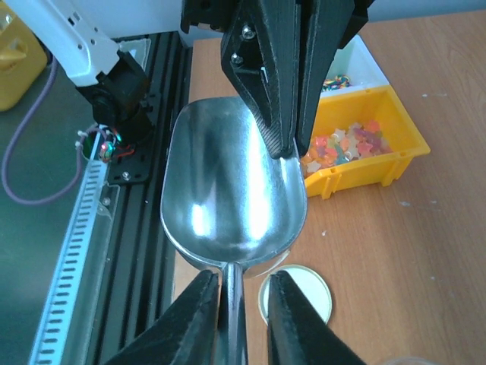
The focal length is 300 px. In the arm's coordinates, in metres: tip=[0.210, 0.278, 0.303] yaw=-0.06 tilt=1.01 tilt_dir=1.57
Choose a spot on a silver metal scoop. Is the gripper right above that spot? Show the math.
Silver metal scoop: pixel (233, 205)
Going straight down, the gripper lands at: (246, 287)
Offset right in the image ≈ -0.012 m
Offset up in the image ≈ 0.053 m
Image right, in the arm's axes = (cos(yaw), sin(yaw)) = (cos(-0.06), sin(-0.06)) = (0.998, -0.060)
Image up, in the arm's axes = (-sin(yaw), cos(yaw)) = (0.060, 0.998)
Move = offset right × image right + offset up × image up = -0.012 × (0.998, -0.060) + 0.053 × (0.060, 0.998) = (-0.009, 0.054) m
New position = tip + move = (0.210, 0.278) + (-0.009, 0.054) = (0.201, 0.332) m
Length of the move = √((-0.009)² + 0.054²) = 0.055 m
Lined up (within 0.02 m)? 0.055 ≥ 0.02, so no
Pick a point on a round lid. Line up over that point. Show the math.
Round lid: pixel (313, 285)
Going straight down, the gripper lands at: (246, 287)
Offset right in the image ≈ 0.056 m
Offset up in the image ≈ 0.065 m
Image right, in the arm's axes = (cos(yaw), sin(yaw)) = (cos(-0.06), sin(-0.06)) = (0.998, -0.060)
Image up, in the arm's axes = (-sin(yaw), cos(yaw)) = (0.060, 0.998)
Move = offset right × image right + offset up × image up = 0.056 × (0.998, -0.060) + 0.065 × (0.060, 0.998) = (0.060, 0.062) m
New position = tip + move = (0.210, 0.278) + (0.060, 0.062) = (0.270, 0.340) m
Length of the move = √(0.060² + 0.062²) = 0.086 m
Lined up before the move (within 0.02 m)? 0.086 ≥ 0.02, so no
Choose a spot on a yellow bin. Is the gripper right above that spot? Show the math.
Yellow bin: pixel (378, 104)
Going straight down, the gripper lands at: (246, 287)
Offset right in the image ≈ 0.173 m
Offset up in the image ≈ 0.313 m
Image right, in the arm's axes = (cos(yaw), sin(yaw)) = (cos(-0.06), sin(-0.06)) = (0.998, -0.060)
Image up, in the arm's axes = (-sin(yaw), cos(yaw)) = (0.060, 0.998)
Move = offset right × image right + offset up × image up = 0.173 × (0.998, -0.060) + 0.313 × (0.060, 0.998) = (0.191, 0.302) m
New position = tip + move = (0.210, 0.278) + (0.191, 0.302) = (0.401, 0.580) m
Length of the move = √(0.191² + 0.302²) = 0.357 m
Lined up (within 0.02 m)? 0.357 ≥ 0.02, so no
